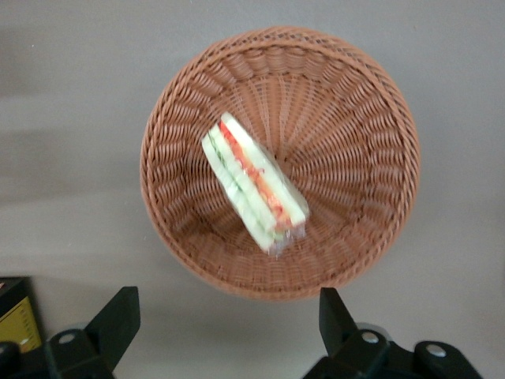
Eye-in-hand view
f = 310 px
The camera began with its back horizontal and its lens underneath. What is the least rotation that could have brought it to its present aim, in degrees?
15°
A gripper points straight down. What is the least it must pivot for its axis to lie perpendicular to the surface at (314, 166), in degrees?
4°
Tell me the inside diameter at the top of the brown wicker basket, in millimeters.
273 mm
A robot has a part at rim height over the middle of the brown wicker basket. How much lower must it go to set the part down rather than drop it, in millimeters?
45 mm
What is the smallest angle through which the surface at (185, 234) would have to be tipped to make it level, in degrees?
60°
